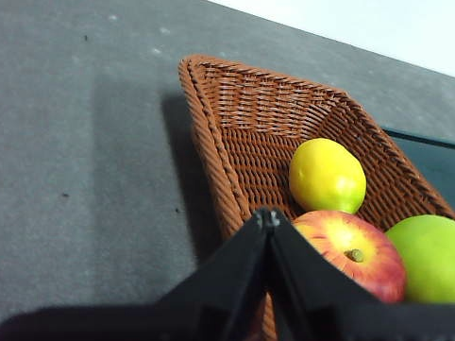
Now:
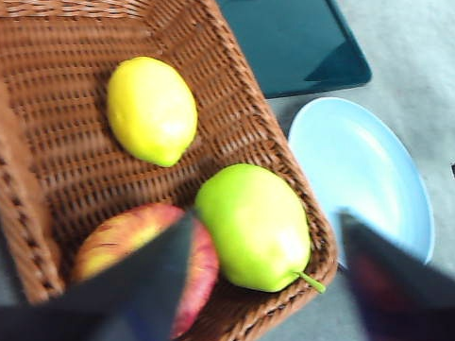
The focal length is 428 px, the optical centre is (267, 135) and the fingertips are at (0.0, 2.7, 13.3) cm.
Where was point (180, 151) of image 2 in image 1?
[353, 206]
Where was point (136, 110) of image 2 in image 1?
[315, 165]
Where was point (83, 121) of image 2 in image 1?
[269, 191]
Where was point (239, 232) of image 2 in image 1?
[426, 256]
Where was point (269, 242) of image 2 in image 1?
out of view
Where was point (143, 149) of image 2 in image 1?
[321, 197]
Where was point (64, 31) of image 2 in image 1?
[256, 139]
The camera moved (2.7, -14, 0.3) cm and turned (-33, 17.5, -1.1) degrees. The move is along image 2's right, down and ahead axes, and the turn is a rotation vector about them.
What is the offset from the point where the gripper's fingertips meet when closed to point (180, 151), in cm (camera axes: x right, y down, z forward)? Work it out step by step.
Same point in image 1: (353, 206)
Lens distortion: small
Corrected for the turn = (353, 206) rotated by (33, -17.5, 1.1) degrees = (220, -53)
Disparity in y = -53 - 151 = -204 px
Pixels from centre = -53 - 135 = -188 px
Depth = (focal length * move down - pixels from centre * move ahead) / disparity = (428 * (-14) - (-188) * 0.3) / (-204) = (-5992 - (-56.4)) / (-204) = -5935.6 / (-204) = 29.1 cm
Right of the camera = (x - centre x) * depth / focal length = (180 - 267) * 29.1 / 428 = -5.9 cm
Down from the camera = (y - centre y) * depth / focal length = (151 - 135) * 29.1 / 428 = 1.1 cm
Offset = (right, down, depth) - fingertips = (-5.9, 1.1, 29.1) - (0.0, 2.7, 13.3) = (-5.9, -1.6, 15.8) cm
Between the fingers? no
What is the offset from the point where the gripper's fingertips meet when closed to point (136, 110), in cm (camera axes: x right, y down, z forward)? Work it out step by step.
Same point in image 1: (315, 165)
Lens distortion: small
Corrected for the turn = (315, 165) rotated by (33, -17.5, 1.1) degrees = (178, -106)
Disparity in y = -106 - 110 = -216 px
Pixels from centre = -106 - 135 = -241 px
Depth = (focal length * move down - pixels from centre * move ahead) / disparity = (428 * (-14) - (-241) * 0.3) / (-216) = (-5992 - (-72.3)) / (-216) = -5919.7 / (-216) = 27.4 cm
Right of the camera = (x - centre x) * depth / focal length = (136 - 267) * 27.4 / 428 = -8.4 cm
Down from the camera = (y - centre y) * depth / focal length = (110 - 135) * 27.4 / 428 = -1.6 cm
Offset = (right, down, depth) - fingertips = (-8.4, -1.6, 27.4) - (0.0, 2.7, 13.3) = (-8.4, -4.3, 14.1) cm
Between the fingers? no
